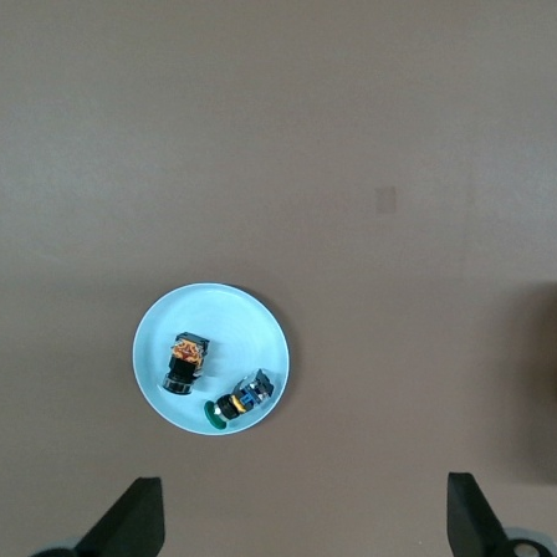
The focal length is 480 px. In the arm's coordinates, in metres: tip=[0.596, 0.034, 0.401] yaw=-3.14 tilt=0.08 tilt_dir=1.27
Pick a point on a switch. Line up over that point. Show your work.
Switch: pixel (185, 362)
Spot straight below the gripper: (338, 298)
Offset right in the picture ≈ -0.175 m
Offset up in the picture ≈ -0.067 m
Picture right, in the arm's axes = (cos(yaw), sin(yaw)) = (cos(-3.14), sin(-3.14)) = (-1.000, -0.002)
Picture up, in the arm's axes = (-sin(yaw), cos(yaw)) = (0.002, -1.000)
Move = offset right × picture right + offset up × picture up = -0.175 × (-1.000, -0.002) + (-0.067) × (0.002, -1.000) = (0.175, 0.067) m
Target = tip + move = (0.596, 0.034) + (0.175, 0.067) = (0.771, 0.101) m
Distance to move = √(0.175² + 0.067²) = 0.187 m
Lined up before moving (within 0.02 m)? 0.187 ≥ 0.02, so no
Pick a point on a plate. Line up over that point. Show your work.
Plate: pixel (228, 327)
Spot straight below the gripper: (338, 298)
Offset right in the picture ≈ -0.132 m
Offset up in the picture ≈ -0.033 m
Picture right, in the arm's axes = (cos(yaw), sin(yaw)) = (cos(-3.14), sin(-3.14)) = (-1.000, -0.002)
Picture up, in the arm's axes = (-sin(yaw), cos(yaw)) = (0.002, -1.000)
Move = offset right × picture right + offset up × picture up = -0.132 × (-1.000, -0.002) + (-0.033) × (0.002, -1.000) = (0.132, 0.033) m
Target = tip + move = (0.596, 0.034) + (0.132, 0.033) = (0.728, 0.067) m
Distance to move = √(0.132² + 0.033²) = 0.136 m
Lined up before moving (within 0.02 m)? 0.136 ≥ 0.02, so no
